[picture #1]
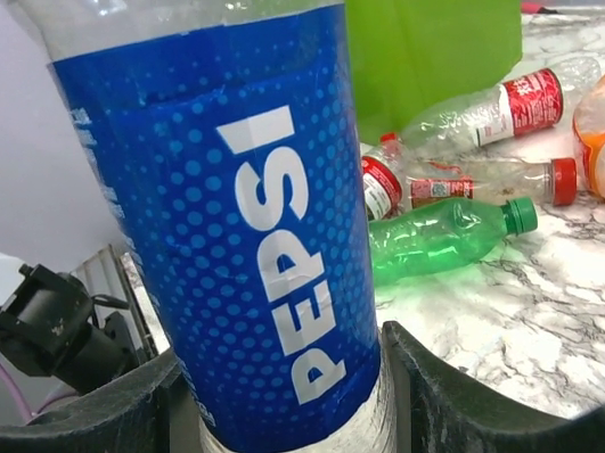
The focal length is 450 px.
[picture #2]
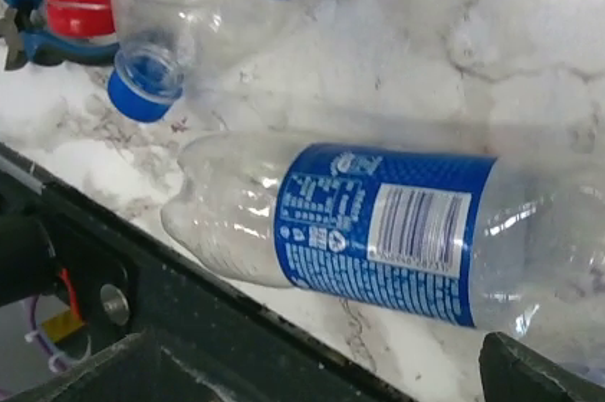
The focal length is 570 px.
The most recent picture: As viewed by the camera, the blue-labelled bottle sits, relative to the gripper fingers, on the right.
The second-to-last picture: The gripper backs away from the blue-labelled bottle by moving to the right.
